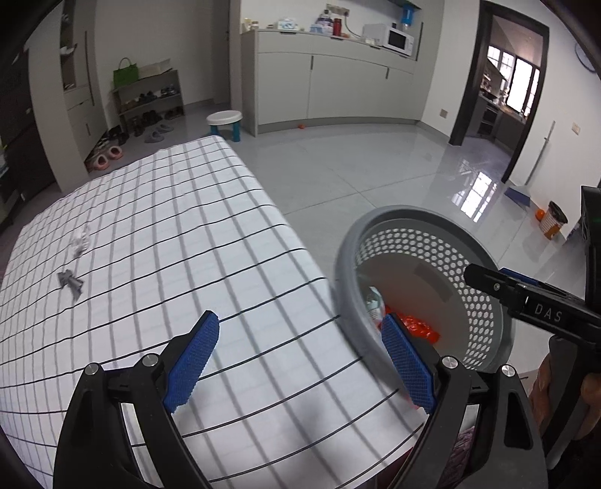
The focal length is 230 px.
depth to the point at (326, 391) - 6.7 in
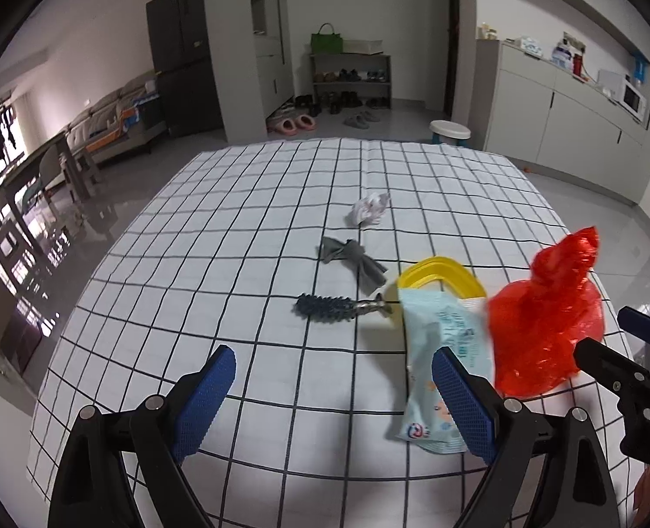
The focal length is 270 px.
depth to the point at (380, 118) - 81.0 in
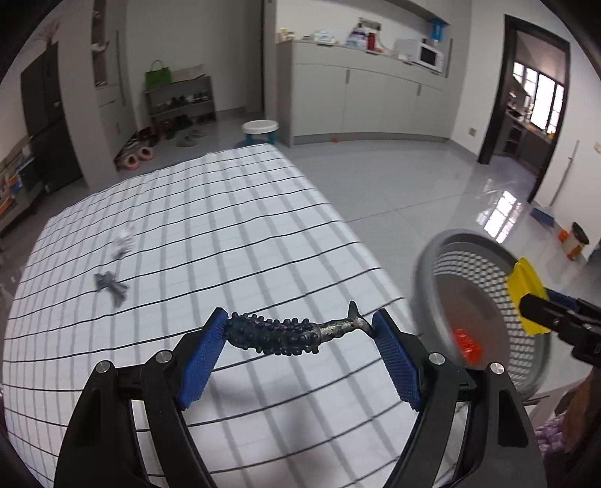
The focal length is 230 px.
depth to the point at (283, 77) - 51.7 in
